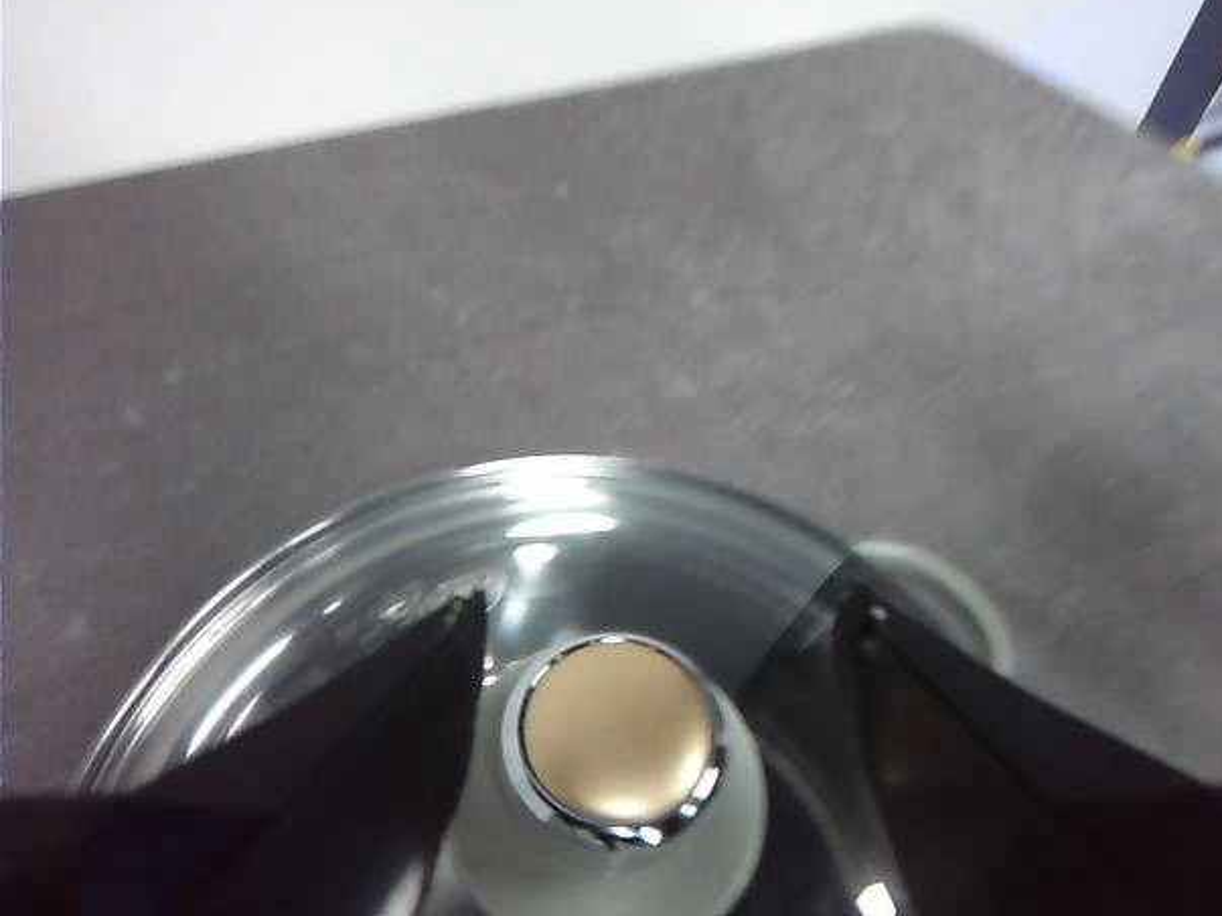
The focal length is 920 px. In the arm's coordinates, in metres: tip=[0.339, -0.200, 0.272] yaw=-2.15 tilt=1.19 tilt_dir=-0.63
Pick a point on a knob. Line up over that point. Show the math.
Knob: at (619, 740)
Spot straight below the gripper: (624, 821)
Offset right in the picture ≈ -0.002 m
Offset up in the picture ≈ 0.016 m
Picture right, in the arm's axes = (cos(yaw), sin(yaw)) = (cos(-2.15), sin(-2.15)) = (-0.547, -0.837)
Picture up, in the arm's axes = (-sin(yaw), cos(yaw)) = (0.837, -0.547)
Move = offset right × picture right + offset up × picture up = -0.002 × (-0.547, -0.837) + 0.016 × (0.837, -0.547) = (0.014, -0.007) m
New position = tip + move = (0.339, -0.200) + (0.014, -0.007) = (0.353, -0.207) m
Distance to move = √(0.014² + (-0.007)²) = 0.016 m
Already lined up (within 0.02 m)? 0.016 < 0.02, so yes
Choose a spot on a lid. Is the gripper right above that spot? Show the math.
Lid: at (367, 592)
Spot straight below the gripper: (624, 821)
Offset right in the picture ≈ -0.074 m
Offset up in the picture ≈ 0.090 m
Picture right, in the arm's axes = (cos(yaw), sin(yaw)) = (cos(-2.15), sin(-2.15)) = (-0.547, -0.837)
Picture up, in the arm's axes = (-sin(yaw), cos(yaw)) = (0.837, -0.547)
Move = offset right × picture right + offset up × picture up = -0.074 × (-0.547, -0.837) + 0.090 × (0.837, -0.547) = (0.116, 0.013) m
New position = tip + move = (0.339, -0.200) + (0.116, 0.013) = (0.455, -0.187) m
Distance to move = √(0.116² + 0.013²) = 0.117 m
Lined up (within 0.02 m)? 0.117 ≥ 0.02, so no
